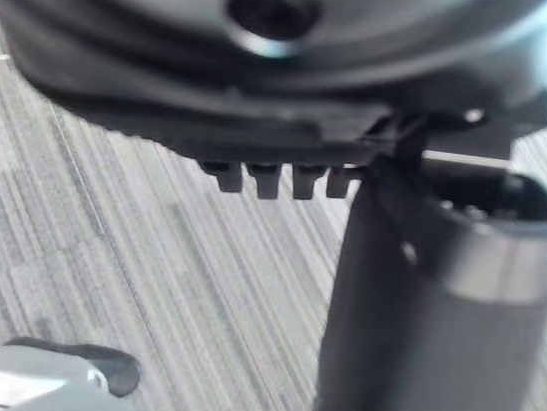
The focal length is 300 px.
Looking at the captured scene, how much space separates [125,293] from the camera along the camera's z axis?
0.527 m

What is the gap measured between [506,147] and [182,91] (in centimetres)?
5.5

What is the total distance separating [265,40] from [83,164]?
0.618 meters

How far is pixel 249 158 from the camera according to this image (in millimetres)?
79

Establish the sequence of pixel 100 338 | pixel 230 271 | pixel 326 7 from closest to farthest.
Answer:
pixel 326 7
pixel 100 338
pixel 230 271

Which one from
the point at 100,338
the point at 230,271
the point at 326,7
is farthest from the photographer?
the point at 230,271

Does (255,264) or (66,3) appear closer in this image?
(66,3)

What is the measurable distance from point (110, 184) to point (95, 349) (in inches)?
10.80

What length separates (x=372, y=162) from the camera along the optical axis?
2.38 inches

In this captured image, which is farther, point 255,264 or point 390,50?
point 255,264

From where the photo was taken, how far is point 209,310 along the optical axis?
0.565 m

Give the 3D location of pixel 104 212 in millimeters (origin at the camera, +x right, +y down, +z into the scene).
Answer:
(-295, 14, 551)

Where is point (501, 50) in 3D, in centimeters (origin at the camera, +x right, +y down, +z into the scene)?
(3.4, -2.3, 4.2)

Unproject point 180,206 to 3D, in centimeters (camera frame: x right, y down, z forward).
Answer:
(-18.1, 0.4, 60.0)

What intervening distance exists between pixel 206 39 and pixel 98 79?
0.061 ft

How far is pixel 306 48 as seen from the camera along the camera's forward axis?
4.4 cm

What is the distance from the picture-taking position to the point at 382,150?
0.060 meters

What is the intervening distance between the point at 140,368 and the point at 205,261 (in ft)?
0.647

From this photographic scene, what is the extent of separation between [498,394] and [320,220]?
0.674 metres

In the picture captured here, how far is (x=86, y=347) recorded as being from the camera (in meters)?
0.483

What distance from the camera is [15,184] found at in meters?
0.518

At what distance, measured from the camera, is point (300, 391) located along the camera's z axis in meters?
0.580

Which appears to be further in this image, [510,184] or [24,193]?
[24,193]
